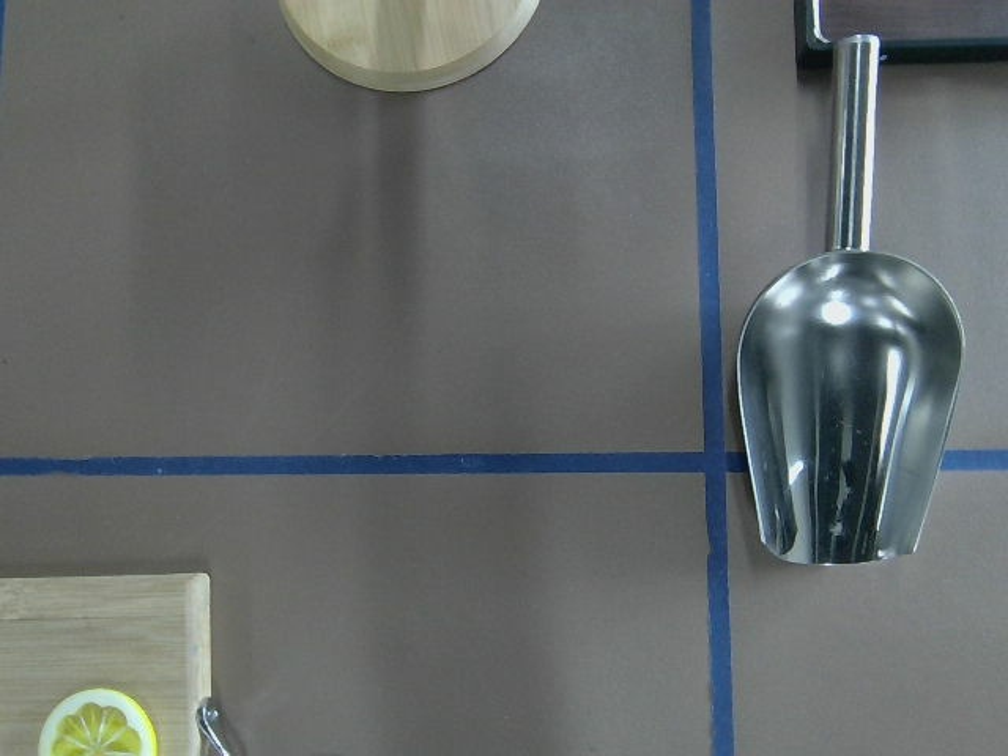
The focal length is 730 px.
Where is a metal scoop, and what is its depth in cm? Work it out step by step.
Position in the image: (851, 410)
Edges: (778, 276), (956, 310)
Span in the image = sqrt((956 - 778)^2 + (310 - 276)^2) = 181 px
Real span: about 7.7 cm
Distance = focal length * real span / span in the image = 730 * 7.7 / 181 = 31.1 cm
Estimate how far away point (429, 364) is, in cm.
38.1
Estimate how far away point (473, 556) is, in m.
0.370
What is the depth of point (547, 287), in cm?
37.9
